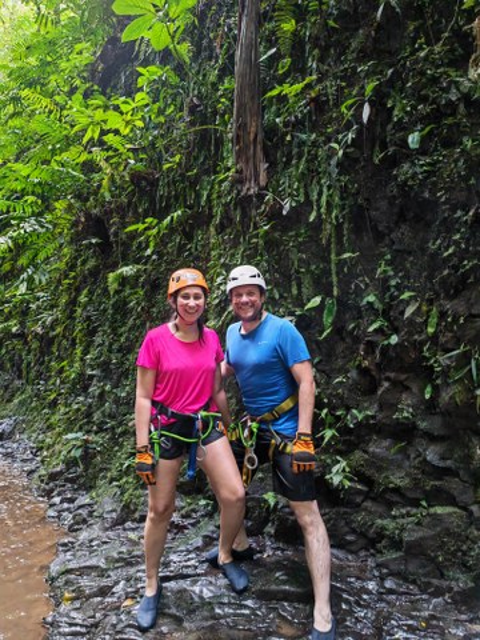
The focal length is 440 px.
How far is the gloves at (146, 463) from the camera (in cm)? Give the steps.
Opposite edges: (147, 445), (147, 485)
Physical size ≈ 20.1 cm
Apparent size = 485 - 445 = 40 px
Distance = focal length · physical size / apparent size = 440 · 20.1 / 40 = 221.1 cm
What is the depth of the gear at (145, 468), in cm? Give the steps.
Opposite edges: (147, 447), (147, 485)
Physical size ≈ 19.3 cm
Apparent size = 485 - 447 = 38 px
Distance = focal length · physical size / apparent size = 440 · 19.3 / 38 = 223.5 cm
